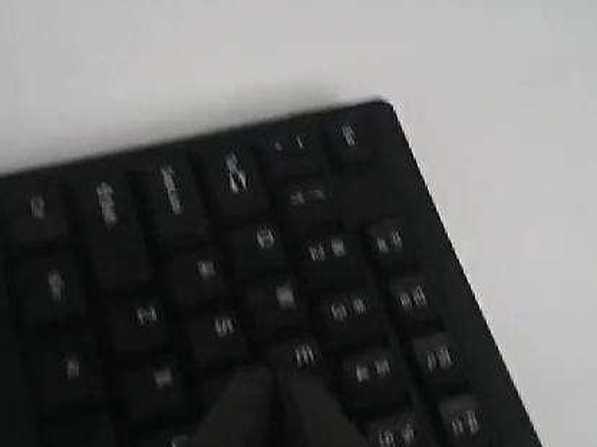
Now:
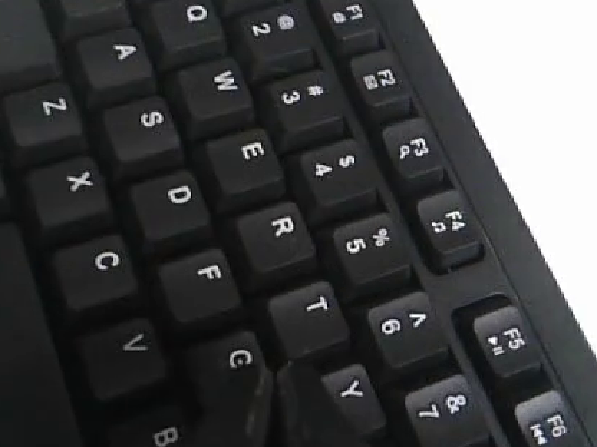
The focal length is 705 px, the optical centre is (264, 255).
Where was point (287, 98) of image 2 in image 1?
[336, 314]
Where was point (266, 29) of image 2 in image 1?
[320, 252]
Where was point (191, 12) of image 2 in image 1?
[261, 236]
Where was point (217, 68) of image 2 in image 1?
[278, 280]
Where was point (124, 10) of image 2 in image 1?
[207, 235]
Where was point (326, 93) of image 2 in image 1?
[369, 311]
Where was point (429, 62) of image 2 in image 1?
[457, 283]
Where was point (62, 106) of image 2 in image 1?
[153, 317]
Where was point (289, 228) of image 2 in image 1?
hidden
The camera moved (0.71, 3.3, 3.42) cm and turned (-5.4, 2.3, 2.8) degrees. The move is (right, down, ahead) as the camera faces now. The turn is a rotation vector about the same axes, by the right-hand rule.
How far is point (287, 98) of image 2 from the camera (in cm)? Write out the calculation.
Match in image 1: (336, 314)
Lens distortion: small
Without the rotation = (336, 314) rotated by (5.4, -2.3, -2.8) degrees = (308, 244)
Shift in y = 244 - 98 = 146 px
Pixels from centre = 244 - 255 = -11 px
Depth = (focal length * move down - pixels from centre * move ahead) / shift = (705 * 3.3 - (-11) * 3.42) / 146 = (2326.5 - (-37.62)) / 146 = 2364.12 / 146 = 16.2 cm
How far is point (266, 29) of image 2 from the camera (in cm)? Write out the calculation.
Match in image 1: (320, 252)
Lens distortion: small
Without the rotation = (320, 252) rotated by (5.4, -2.3, -2.8) degrees = (290, 183)
Shift in y = 183 - 29 = 154 px
Pixels from centre = 183 - 255 = -72 px
Depth = (focal length * move down - pixels from centre * move ahead) / shift = (705 * 3.3 - (-72) * 3.42) / 154 = (2326.5 - (-246.24)) / 154 = 2572.74 / 154 = 16.7 cm
